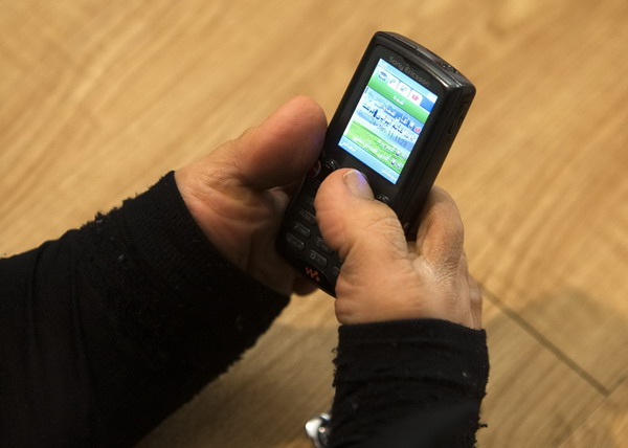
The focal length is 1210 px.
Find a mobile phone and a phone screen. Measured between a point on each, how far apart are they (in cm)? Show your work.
Mobile phone: pixel (381, 144), depth ~ 46.1 cm
Phone screen: pixel (387, 120), depth ~ 46.2 cm
Offset across the image ~ 1.0 cm
Depth offset = 46.2 - 46.1 = 0.1 cm
Straight-line distance = sqrt(offset across the image**2 + depth offset**2) = sqrt(1.0**2 + 0.1**2) = 1.0 cm
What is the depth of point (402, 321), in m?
0.418
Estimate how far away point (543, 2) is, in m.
0.598
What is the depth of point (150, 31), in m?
0.591
